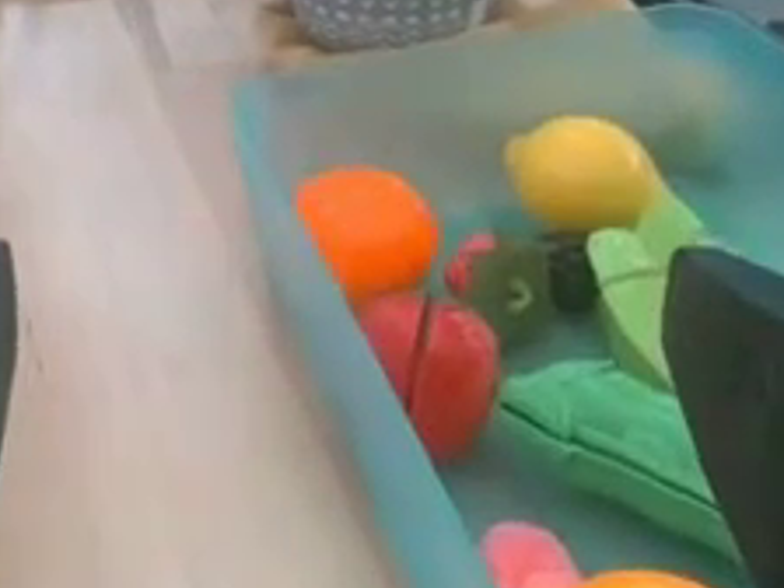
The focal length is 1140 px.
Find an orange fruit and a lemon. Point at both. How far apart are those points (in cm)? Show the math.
Orange fruit: pixel (369, 222), depth ~ 36.6 cm
Lemon: pixel (579, 169), depth ~ 38.4 cm
Gap across the image ~ 7.5 cm
Depth gap = 38.4 - 36.6 = 1.8 cm
Distance = sqrt(gap across the image**2 + depth gap**2) = sqrt(7.5**2 + 1.8**2) = 7.7 cm
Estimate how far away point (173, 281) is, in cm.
40.7
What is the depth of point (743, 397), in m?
0.09
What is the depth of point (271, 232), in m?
0.36
